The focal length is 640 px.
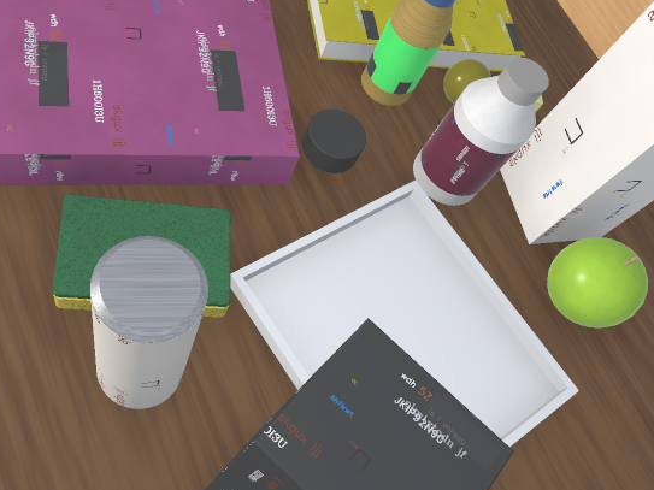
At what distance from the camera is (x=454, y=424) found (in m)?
0.23

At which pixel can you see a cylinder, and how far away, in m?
[334,141], 0.501 m

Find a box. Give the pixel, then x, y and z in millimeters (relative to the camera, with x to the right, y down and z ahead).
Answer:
(110,55), at (-155, -134, 455)

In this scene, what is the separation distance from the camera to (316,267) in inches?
18.34

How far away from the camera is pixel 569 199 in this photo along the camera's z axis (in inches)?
19.43

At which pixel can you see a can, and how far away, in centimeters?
(145,318), 27.6 centimeters

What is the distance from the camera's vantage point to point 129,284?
28.1cm

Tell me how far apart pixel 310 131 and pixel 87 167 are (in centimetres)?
16.8

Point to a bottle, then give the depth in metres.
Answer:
(412,36), 0.501 metres

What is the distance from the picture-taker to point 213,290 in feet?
1.34

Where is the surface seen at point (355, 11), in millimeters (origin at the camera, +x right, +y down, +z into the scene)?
(24, -202, 574)

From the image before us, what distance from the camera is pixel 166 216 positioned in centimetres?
42.4

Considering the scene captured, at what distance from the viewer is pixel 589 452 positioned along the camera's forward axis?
46.6 cm

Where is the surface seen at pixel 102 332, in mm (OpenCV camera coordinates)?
(-103, 40, 287)

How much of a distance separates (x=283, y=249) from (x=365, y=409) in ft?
0.78

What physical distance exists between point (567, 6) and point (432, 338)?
0.49 metres

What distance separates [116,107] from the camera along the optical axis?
437 mm
